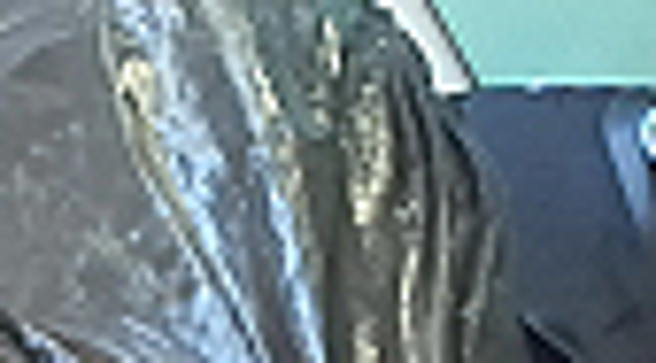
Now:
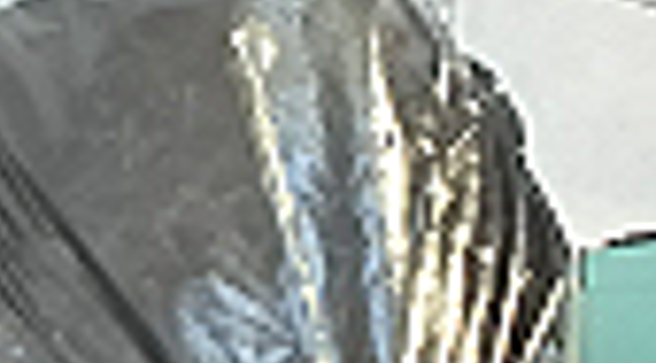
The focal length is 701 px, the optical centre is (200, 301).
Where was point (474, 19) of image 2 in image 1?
out of view
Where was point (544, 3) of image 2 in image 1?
out of view
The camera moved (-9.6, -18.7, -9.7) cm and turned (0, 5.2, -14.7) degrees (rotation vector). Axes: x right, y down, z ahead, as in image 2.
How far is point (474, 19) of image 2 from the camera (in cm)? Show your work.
In image 1: out of view, so can't triangulate
Depth by eye: about 104.6 cm
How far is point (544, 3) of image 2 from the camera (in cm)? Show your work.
In image 1: out of view, so can't triangulate
Depth by eye: about 109.2 cm
